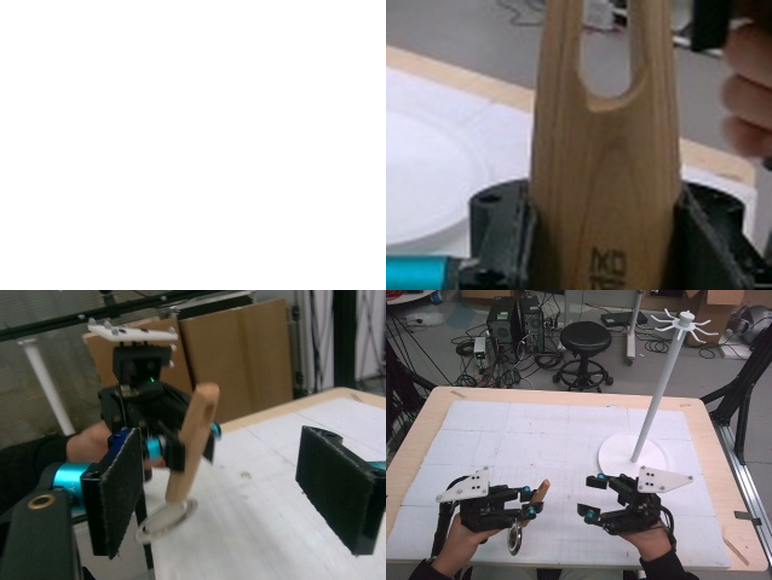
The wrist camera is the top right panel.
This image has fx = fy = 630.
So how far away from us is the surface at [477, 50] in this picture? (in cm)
275.7 cm

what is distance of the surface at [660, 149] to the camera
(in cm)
8.4 cm

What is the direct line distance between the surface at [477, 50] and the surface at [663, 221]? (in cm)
274.3 cm

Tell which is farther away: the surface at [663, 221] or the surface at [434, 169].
The surface at [434, 169]

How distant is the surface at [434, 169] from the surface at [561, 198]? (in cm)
36.1 cm

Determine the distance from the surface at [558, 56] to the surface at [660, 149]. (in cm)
1.9 cm

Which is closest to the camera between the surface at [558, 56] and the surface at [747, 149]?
The surface at [558, 56]

